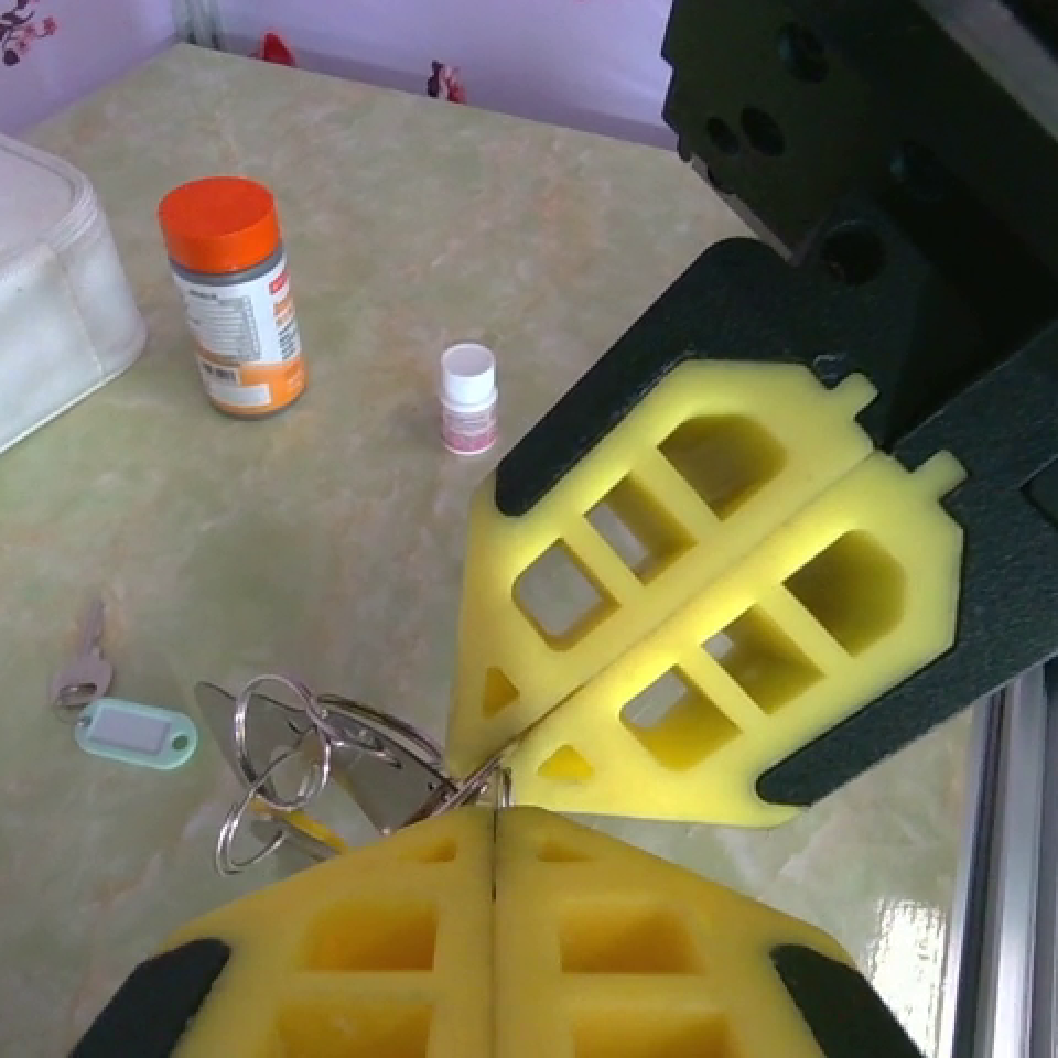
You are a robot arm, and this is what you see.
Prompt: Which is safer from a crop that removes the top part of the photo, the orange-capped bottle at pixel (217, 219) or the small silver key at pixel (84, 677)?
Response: The small silver key

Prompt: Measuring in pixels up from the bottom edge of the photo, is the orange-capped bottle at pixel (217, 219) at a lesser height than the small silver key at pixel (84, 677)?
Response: No

